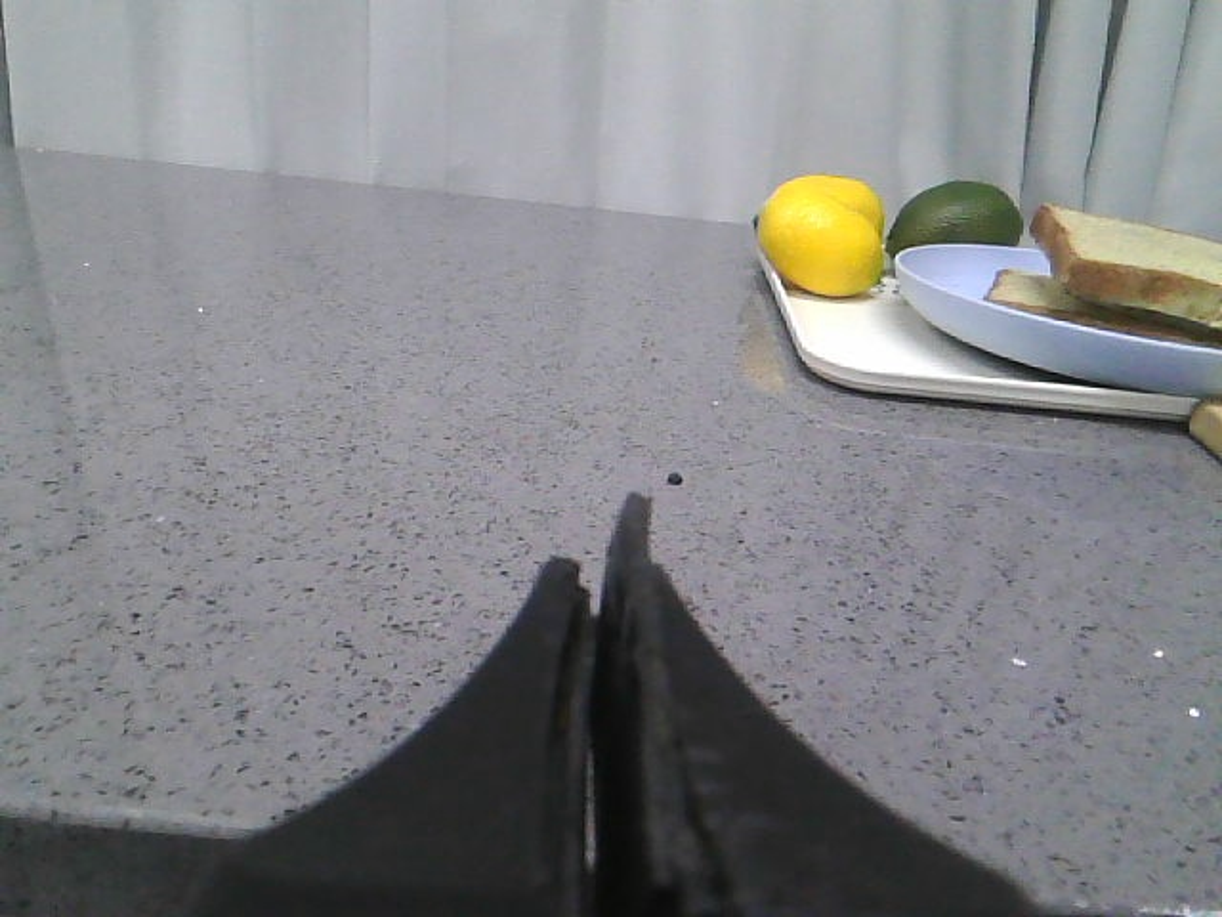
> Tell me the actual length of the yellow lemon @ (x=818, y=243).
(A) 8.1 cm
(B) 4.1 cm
A
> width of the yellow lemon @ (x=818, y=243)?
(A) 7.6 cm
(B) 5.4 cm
B
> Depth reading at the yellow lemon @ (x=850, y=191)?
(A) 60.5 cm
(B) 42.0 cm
A
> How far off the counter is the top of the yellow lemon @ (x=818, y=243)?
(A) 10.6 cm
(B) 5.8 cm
B
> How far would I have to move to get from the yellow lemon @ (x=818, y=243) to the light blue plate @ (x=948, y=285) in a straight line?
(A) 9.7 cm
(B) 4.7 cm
A
